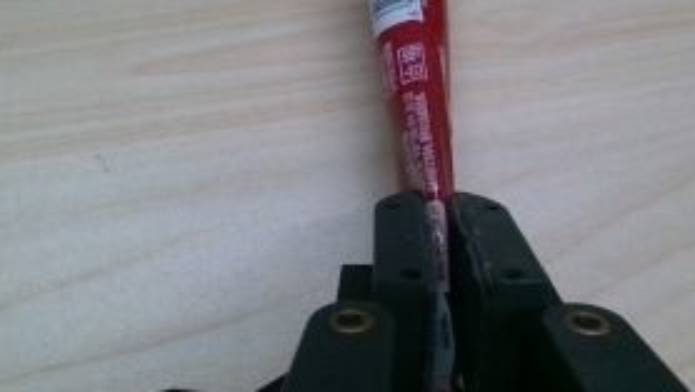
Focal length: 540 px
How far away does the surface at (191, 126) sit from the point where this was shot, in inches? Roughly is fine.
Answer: 5 inches.
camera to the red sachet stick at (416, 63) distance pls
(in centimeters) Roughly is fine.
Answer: 11 centimeters.
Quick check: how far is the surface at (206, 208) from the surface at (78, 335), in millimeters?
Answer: 36 millimeters.
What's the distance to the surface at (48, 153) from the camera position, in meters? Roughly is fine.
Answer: 0.13 meters.
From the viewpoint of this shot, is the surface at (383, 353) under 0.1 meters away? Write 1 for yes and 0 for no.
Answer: 1
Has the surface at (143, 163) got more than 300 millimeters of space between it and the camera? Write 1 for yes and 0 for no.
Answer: 0
